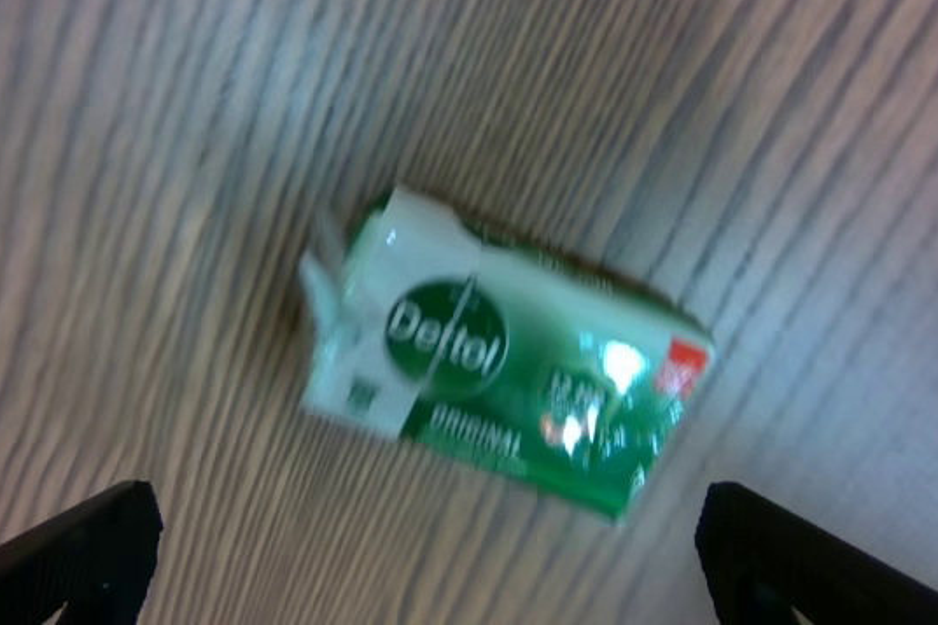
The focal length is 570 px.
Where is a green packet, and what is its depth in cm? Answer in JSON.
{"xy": [501, 356], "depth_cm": 12.9}
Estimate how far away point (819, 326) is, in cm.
15.6
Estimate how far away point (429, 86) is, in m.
0.138
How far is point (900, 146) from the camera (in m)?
0.141
